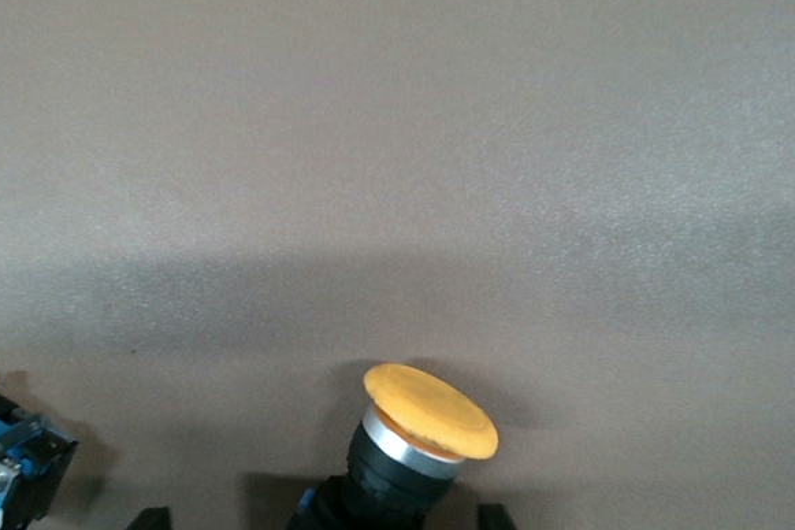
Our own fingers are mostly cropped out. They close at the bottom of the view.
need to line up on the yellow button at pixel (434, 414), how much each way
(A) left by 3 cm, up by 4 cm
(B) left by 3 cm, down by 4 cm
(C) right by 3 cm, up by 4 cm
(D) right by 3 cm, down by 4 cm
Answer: (C)
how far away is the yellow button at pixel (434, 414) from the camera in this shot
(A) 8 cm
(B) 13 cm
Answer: (B)
